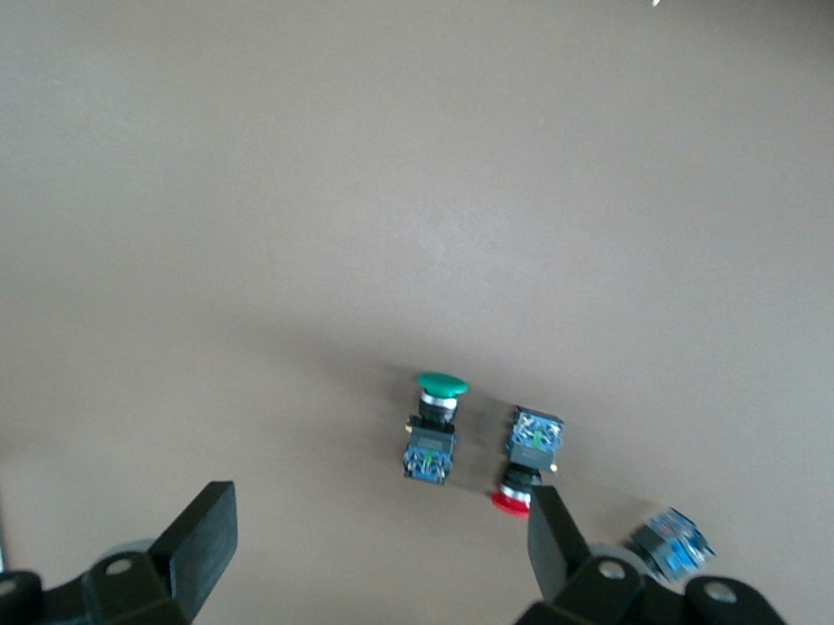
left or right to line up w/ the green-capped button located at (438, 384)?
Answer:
right
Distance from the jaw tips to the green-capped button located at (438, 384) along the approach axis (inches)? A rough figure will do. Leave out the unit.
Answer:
8
